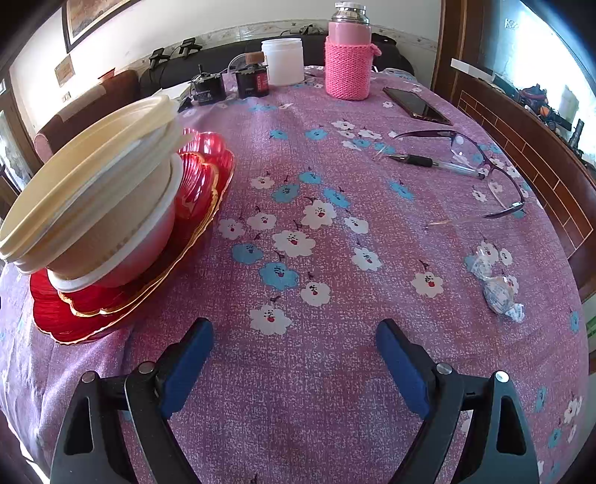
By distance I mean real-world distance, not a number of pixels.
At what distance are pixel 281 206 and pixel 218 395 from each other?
5.39 inches

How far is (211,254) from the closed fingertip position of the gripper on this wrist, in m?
0.072

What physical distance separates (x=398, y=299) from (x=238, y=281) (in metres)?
0.098

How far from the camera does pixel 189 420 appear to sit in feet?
0.294

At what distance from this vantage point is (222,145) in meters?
0.145

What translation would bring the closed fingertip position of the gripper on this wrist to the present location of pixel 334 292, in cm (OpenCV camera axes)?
(2.2, -1.6, 0.2)

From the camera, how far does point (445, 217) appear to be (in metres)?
0.161

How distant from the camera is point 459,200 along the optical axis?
0.174 m

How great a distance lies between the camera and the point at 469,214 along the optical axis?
0.537ft

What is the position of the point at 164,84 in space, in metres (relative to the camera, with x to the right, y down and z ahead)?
(-0.880, -1.167, 1.025)

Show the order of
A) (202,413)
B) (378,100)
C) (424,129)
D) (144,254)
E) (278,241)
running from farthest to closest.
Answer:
1. (378,100)
2. (424,129)
3. (278,241)
4. (144,254)
5. (202,413)

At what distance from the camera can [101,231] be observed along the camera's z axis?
0.076 metres

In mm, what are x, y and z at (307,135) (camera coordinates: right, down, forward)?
(14, -138, 233)

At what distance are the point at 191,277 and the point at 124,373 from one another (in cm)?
8.2

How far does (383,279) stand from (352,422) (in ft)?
0.283

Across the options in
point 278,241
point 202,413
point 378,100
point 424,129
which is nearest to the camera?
point 202,413

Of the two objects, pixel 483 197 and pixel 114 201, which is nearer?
pixel 114 201

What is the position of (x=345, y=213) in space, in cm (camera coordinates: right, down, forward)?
(3.9, -3.3, 16.6)

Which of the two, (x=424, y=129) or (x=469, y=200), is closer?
(x=469, y=200)

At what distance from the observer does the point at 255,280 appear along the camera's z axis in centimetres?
13.7

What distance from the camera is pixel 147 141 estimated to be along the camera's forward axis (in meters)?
0.069

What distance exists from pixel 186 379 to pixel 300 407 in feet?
0.187

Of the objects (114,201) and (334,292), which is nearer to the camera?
(114,201)

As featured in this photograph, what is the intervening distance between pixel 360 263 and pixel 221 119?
0.283 m

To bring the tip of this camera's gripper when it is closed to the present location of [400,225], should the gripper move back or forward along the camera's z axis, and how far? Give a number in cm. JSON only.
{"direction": "forward", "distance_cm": 2.8}

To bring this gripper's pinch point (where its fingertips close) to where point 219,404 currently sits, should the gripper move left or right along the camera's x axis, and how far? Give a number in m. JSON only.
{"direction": "left", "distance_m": 0.040}

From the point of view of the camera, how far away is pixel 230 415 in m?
0.093
